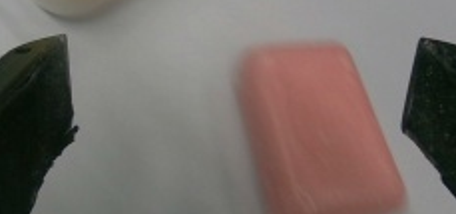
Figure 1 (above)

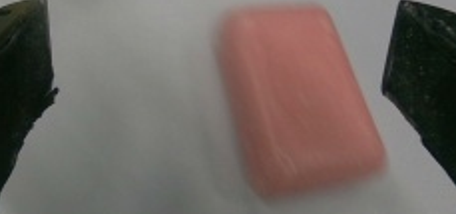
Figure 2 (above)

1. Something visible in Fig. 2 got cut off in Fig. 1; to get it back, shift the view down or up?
down
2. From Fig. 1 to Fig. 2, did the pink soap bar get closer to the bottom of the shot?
no
